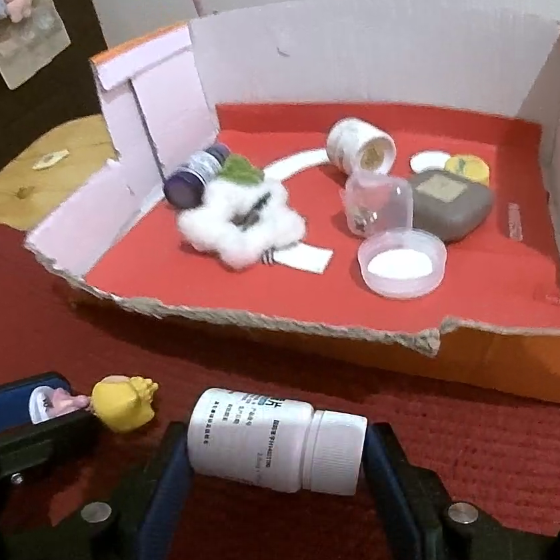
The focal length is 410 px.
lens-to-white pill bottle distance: 10 centimeters
